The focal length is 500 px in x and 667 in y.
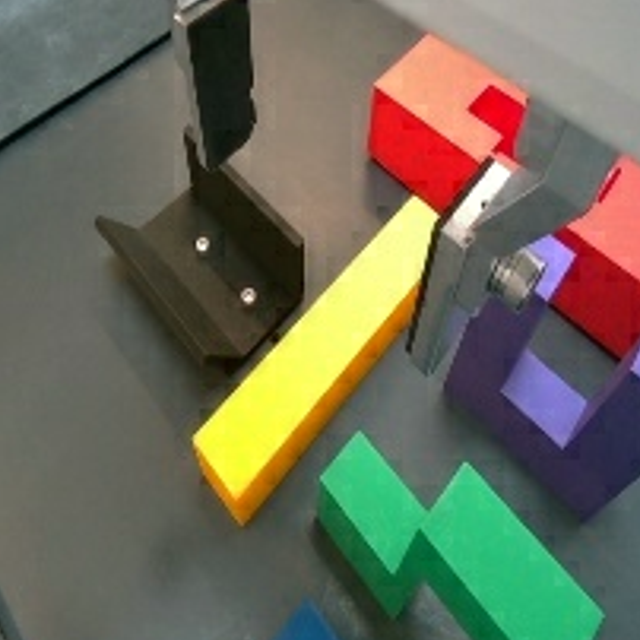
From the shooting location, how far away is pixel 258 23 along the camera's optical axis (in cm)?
50.2

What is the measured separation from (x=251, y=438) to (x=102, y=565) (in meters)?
0.101

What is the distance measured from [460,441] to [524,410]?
4.3 centimetres

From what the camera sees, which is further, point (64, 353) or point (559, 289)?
point (559, 289)

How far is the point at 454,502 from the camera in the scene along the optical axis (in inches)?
7.56

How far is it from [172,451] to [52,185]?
0.215m

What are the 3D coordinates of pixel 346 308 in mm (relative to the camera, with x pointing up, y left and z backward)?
(5, -16, -306)

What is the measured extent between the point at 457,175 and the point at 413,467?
0.163m

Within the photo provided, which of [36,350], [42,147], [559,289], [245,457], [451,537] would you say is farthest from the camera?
[42,147]

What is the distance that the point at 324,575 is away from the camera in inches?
10.72

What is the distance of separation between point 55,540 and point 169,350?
0.111 metres

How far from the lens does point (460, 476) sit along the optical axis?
196 mm

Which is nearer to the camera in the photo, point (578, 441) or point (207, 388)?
point (578, 441)

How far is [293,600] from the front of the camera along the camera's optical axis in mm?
266

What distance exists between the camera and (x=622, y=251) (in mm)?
313

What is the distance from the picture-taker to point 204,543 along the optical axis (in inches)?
10.88

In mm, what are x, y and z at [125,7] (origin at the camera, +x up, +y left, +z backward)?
(223, 185, -461)

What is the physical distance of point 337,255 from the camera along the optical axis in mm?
373

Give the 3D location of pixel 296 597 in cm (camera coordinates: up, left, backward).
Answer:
(-11.4, 1.3, -26.7)

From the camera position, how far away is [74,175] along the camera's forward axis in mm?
400

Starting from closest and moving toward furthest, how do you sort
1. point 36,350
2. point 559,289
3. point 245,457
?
point 245,457 < point 36,350 < point 559,289

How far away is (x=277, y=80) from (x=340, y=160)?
9.9cm

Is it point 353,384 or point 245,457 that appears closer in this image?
point 245,457
